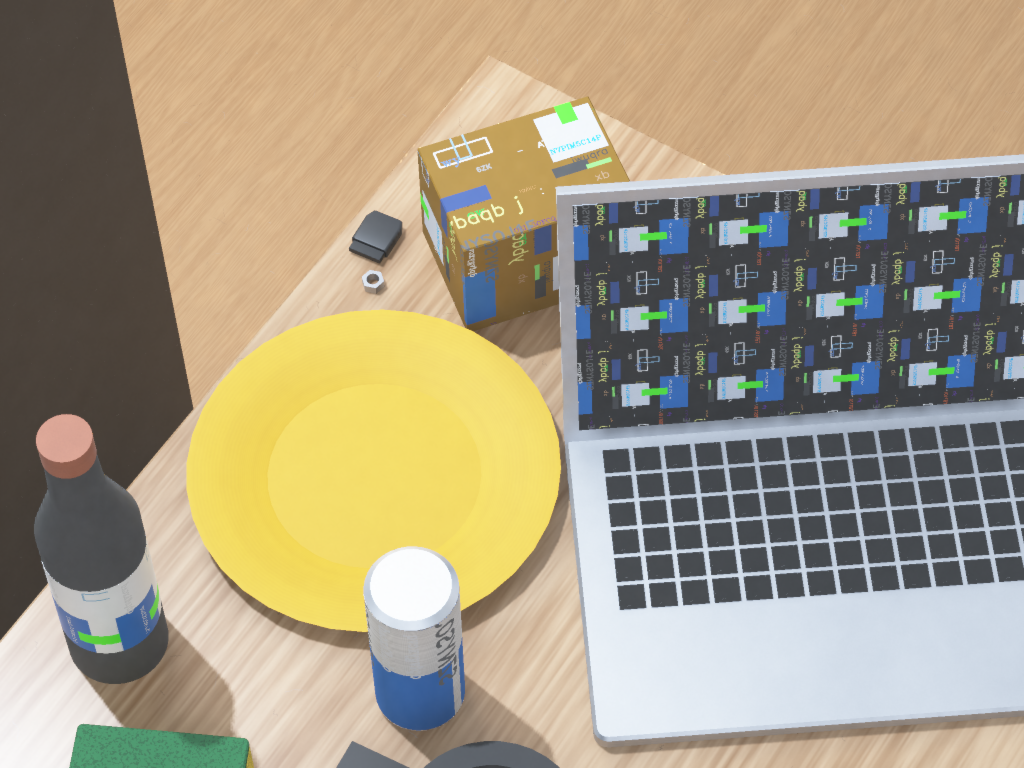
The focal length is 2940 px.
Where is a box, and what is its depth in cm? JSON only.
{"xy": [508, 206], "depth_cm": 181.5}
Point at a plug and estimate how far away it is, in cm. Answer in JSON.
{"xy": [376, 236], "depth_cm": 190.6}
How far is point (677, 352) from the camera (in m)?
1.777
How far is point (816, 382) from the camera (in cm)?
179.9
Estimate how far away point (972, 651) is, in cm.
173.5
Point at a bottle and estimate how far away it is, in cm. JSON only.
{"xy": [96, 559], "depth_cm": 162.4}
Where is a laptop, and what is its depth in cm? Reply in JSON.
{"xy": [796, 447], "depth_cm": 181.1}
